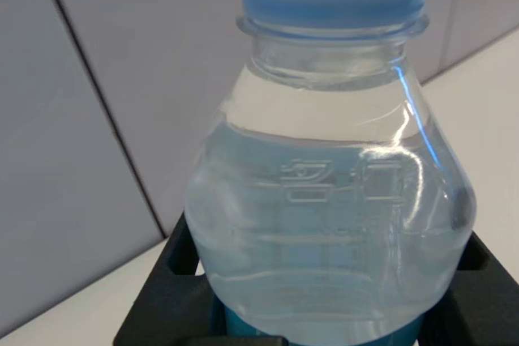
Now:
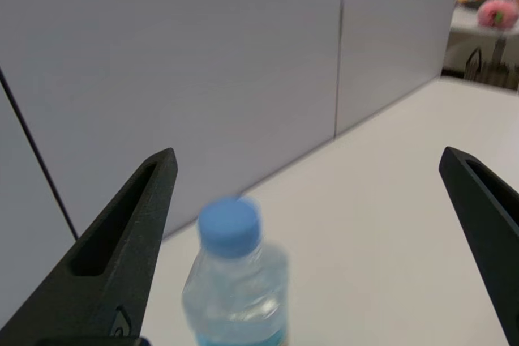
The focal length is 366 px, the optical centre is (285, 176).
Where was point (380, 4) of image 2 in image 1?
out of view
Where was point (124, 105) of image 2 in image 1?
[195, 17]
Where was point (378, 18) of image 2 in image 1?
out of view
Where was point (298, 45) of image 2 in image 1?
out of view
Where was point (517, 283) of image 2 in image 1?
on the gripper
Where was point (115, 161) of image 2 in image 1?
[183, 96]
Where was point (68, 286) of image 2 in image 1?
on the gripper
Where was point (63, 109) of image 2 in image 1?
[117, 18]
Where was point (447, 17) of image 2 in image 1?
out of view
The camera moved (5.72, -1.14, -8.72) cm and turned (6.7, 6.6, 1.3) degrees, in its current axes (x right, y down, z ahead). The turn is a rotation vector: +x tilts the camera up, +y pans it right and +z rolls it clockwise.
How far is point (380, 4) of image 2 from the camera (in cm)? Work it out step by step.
In image 1: out of view, so can't triangulate
Depth by eye ≈ 57.7 cm
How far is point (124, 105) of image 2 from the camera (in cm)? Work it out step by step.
In image 1: (195, 17)
Lens distortion: small
Corrected for the turn = (195, 17) rotated by (-6.7, -6.6, -1.3) degrees = (151, 64)
Disparity in y = 64 - 105 = -41 px
Pixels from centre = 64 - 176 = -112 px
Depth = (focal length · move down - pixels from centre · move ahead) / disparity = (366 · (-1.14) - (-112) · (-8.72)) / (-41) = (-417.24 - 976.64) / (-41) = -1393.88 / (-41) = 34.0 cm
